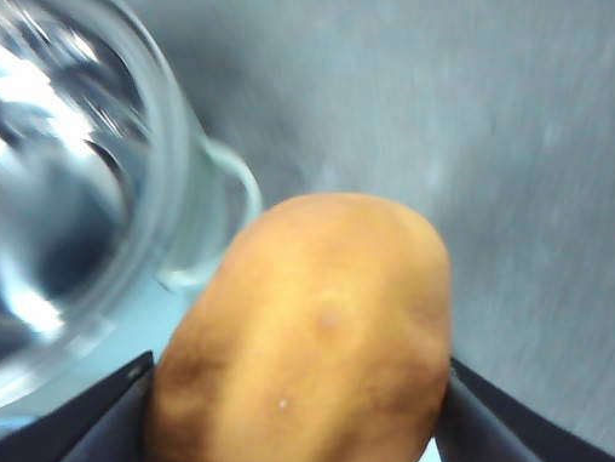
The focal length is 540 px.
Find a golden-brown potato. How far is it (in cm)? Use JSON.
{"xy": [302, 359], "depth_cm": 9.2}
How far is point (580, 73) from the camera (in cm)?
38.5
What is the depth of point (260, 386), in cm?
9.1
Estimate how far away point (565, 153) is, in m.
0.373
